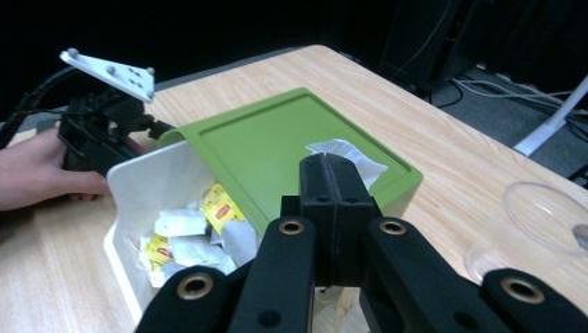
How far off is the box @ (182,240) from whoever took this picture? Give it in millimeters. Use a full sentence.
In this image, the depth of the box @ (182,240) is roughly 246 millimeters.

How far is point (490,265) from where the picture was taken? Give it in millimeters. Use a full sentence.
From the viewpoint of this photo, point (490,265) is 272 millimeters away.

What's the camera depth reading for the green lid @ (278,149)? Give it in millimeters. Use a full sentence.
The estimated depth of the green lid @ (278,149) from the camera is 221 millimeters.

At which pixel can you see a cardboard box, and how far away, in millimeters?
I don't see the cardboard box anywhere in the frame.

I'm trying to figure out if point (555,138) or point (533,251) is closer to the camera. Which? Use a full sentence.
Out of point (555,138) and point (533,251), closest to the camera is point (533,251).

